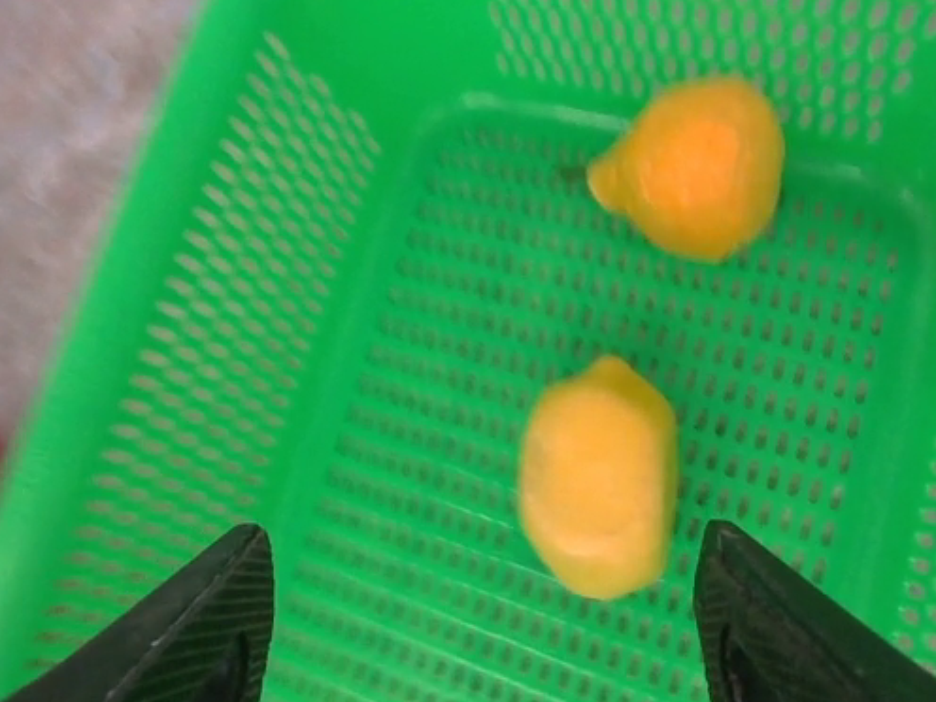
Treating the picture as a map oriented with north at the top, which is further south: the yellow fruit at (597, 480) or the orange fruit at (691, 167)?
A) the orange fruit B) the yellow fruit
B) the yellow fruit
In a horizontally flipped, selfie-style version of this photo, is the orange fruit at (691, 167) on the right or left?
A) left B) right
A) left
